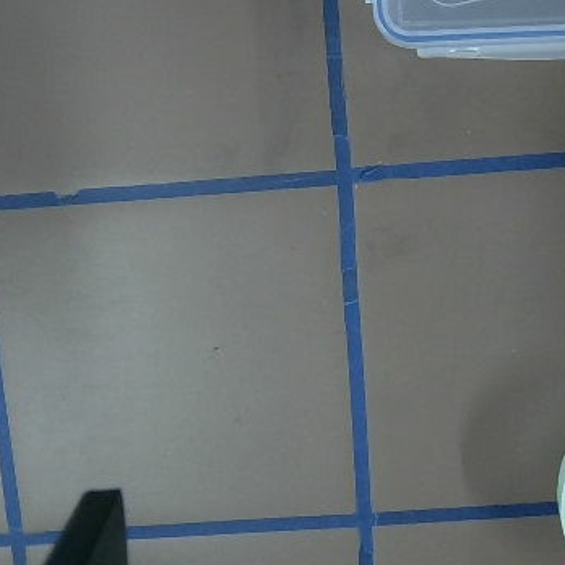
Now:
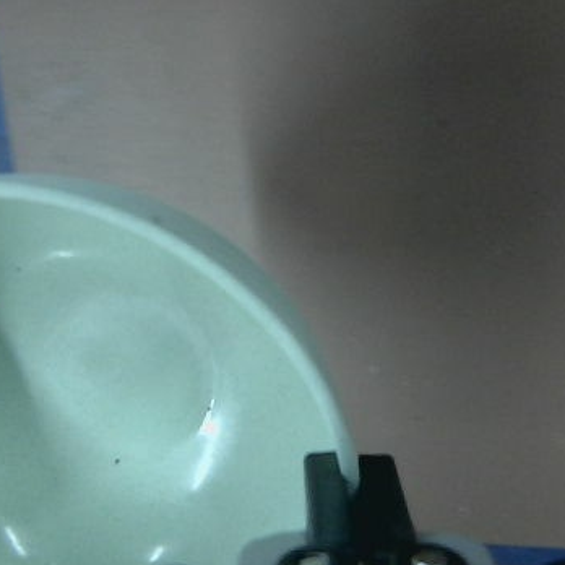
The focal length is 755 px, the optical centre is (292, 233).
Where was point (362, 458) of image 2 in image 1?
on the gripper
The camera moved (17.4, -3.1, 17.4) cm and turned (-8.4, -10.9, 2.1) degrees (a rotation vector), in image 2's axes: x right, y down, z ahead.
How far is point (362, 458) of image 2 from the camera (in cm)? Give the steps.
Match in image 1: it moves with the camera, so can't triangulate
Depth ≈ 15.5 cm
